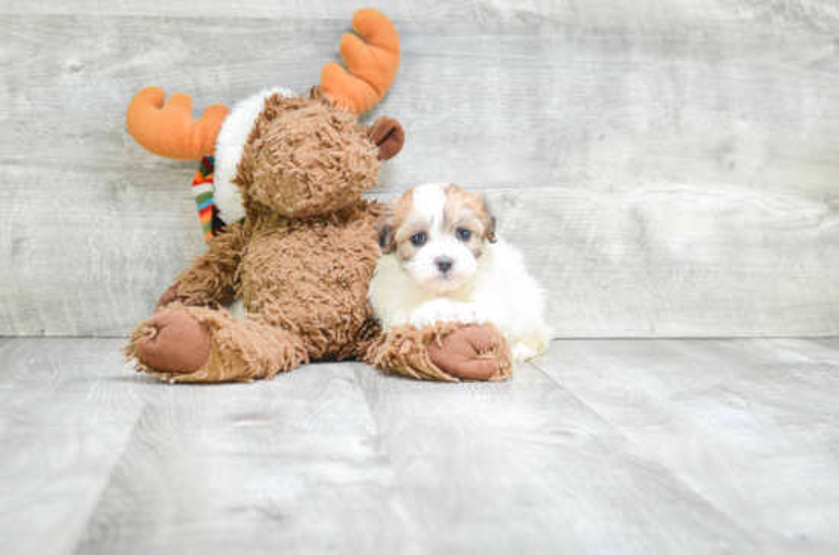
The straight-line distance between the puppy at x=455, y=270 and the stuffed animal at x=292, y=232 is 0.23 m.
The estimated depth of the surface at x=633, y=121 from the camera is 1.49 m.
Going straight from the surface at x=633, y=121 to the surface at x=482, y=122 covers 0.21 m.
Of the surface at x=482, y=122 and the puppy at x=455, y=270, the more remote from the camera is the surface at x=482, y=122.
